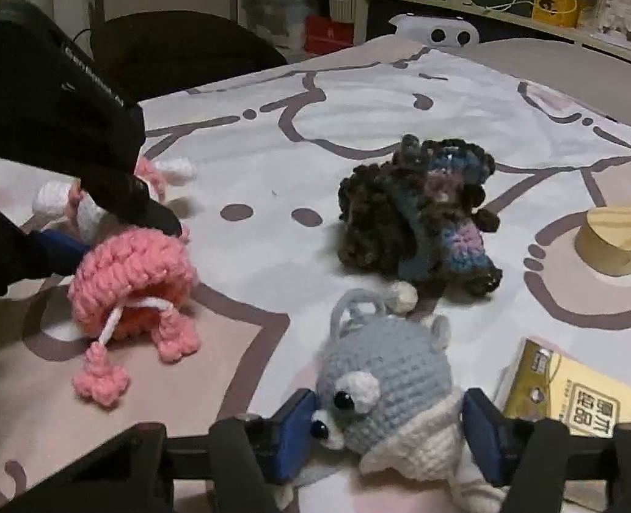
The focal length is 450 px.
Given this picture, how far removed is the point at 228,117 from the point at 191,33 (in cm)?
84.3

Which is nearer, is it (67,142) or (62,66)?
(62,66)

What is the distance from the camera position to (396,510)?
14.1cm

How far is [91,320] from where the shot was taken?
0.181 meters

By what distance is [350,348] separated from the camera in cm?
13.4

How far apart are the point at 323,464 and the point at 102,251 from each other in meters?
0.125

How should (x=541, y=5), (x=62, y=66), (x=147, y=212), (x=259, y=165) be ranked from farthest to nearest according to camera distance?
(x=541, y=5) > (x=259, y=165) > (x=147, y=212) > (x=62, y=66)

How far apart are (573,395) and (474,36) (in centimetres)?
106.2

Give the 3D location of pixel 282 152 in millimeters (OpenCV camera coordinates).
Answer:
(-26, -79, 339)

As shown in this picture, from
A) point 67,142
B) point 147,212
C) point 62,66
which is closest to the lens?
point 62,66

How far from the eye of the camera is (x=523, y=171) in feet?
1.086

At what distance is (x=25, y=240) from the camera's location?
18.1cm

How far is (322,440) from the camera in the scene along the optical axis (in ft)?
0.411

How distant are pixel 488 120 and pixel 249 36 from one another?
0.881 m

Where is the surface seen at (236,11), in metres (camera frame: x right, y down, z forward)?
(-0.377, -1.043, 1.729)

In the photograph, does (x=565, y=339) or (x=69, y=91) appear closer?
(x=69, y=91)

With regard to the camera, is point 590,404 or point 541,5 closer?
point 590,404

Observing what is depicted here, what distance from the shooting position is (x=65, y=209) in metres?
0.213

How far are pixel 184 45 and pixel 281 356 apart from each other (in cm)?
106.7

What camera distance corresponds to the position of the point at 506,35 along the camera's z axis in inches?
38.66

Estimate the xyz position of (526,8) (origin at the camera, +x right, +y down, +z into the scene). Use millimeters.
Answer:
(503, -645, 939)

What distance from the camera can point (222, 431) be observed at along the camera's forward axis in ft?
0.295

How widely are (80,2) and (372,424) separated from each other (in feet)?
5.617
